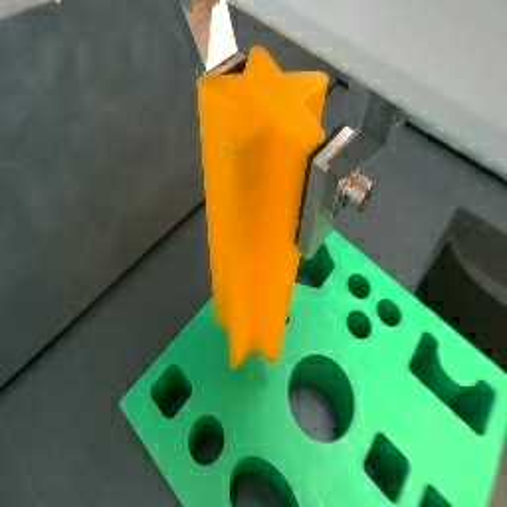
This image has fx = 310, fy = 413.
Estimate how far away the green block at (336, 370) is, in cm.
25.3
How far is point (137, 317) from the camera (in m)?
0.321
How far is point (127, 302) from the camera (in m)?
0.330
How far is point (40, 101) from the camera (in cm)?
28.8
